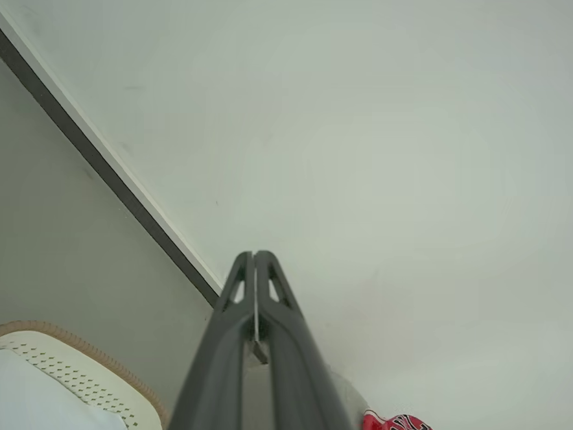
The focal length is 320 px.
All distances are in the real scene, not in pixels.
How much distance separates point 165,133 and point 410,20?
45.8 centimetres

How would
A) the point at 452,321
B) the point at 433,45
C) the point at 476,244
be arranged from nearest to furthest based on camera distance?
the point at 433,45 → the point at 476,244 → the point at 452,321

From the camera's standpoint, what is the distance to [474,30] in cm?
51.9

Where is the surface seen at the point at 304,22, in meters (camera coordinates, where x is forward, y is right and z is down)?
(0.518, 0.028, -0.303)

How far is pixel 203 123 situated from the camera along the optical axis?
0.60 metres

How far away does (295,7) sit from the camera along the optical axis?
0.51 meters

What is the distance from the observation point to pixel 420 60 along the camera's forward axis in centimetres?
54.4

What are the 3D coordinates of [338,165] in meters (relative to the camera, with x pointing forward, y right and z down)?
(0.641, 0.101, -0.096)

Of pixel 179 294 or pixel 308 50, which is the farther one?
pixel 179 294

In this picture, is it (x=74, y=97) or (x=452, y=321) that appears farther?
(x=452, y=321)

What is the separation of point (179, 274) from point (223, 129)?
0.40m

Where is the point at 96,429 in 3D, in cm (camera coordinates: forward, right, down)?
(39.7, -27.1, 30.8)

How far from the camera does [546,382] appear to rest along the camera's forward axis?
3.191 ft

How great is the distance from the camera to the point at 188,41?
0.53 m

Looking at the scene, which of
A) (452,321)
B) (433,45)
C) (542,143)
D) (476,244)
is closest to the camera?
(433,45)

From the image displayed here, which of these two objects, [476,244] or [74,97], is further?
[476,244]

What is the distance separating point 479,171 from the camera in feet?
2.09

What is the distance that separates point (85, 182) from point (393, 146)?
0.62m

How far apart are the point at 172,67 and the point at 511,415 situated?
4.751ft

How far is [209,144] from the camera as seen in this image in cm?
62.3

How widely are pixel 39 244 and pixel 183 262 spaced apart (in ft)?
1.13

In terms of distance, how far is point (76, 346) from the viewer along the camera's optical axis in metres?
0.34

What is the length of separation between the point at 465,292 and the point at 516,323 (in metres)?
0.19
